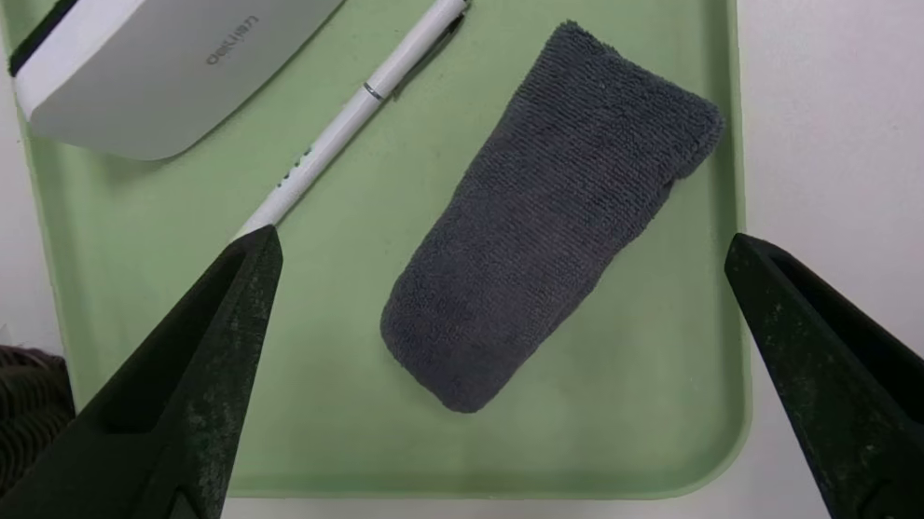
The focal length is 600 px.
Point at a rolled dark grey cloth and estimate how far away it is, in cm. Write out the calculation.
Location: (548, 208)
Edge pixels: (439, 399), (646, 70)
Size in the image = sqrt((646 - 439)^2 + (399 - 70)^2) = 389 px
Actual size ≈ 11.6 cm
Depth = focal length * actual size / size in the image = 600 * 11.6 / 389 = 17.9 cm
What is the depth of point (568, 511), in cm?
23.3
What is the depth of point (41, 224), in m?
0.25
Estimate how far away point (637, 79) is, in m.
0.17
